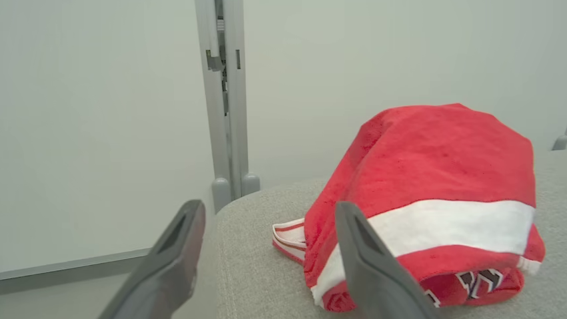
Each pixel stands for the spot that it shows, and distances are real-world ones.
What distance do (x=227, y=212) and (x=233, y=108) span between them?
0.290 metres

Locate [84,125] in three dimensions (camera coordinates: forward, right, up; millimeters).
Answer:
(584, -368, 64)

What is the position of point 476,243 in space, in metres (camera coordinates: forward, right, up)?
(0.190, 0.110, -0.048)

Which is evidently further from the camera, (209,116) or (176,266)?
(209,116)

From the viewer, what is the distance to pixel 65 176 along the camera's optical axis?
1.991ft

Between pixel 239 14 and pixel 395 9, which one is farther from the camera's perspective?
pixel 395 9

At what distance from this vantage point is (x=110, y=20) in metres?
0.538

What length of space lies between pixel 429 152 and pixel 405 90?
564 mm

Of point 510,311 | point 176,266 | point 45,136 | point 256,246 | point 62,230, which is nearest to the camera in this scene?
point 176,266

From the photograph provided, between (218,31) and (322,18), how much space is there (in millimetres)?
198

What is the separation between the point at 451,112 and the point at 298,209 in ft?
0.639

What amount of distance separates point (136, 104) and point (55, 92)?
13.5 cm

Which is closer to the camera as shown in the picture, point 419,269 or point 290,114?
point 419,269

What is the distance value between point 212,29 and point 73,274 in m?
0.656

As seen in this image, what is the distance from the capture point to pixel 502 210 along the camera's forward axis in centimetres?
21.1

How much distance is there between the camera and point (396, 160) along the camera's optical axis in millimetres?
245

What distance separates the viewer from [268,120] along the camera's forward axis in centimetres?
69.3

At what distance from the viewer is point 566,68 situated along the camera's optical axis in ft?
2.878

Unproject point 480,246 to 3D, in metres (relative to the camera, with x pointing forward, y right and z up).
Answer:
(0.189, 0.112, -0.050)

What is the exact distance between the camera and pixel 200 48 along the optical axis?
23.65 inches

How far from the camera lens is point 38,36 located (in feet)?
1.678

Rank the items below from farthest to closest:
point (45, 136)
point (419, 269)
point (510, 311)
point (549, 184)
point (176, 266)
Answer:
1. point (45, 136)
2. point (549, 184)
3. point (510, 311)
4. point (419, 269)
5. point (176, 266)

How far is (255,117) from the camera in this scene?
0.683 metres
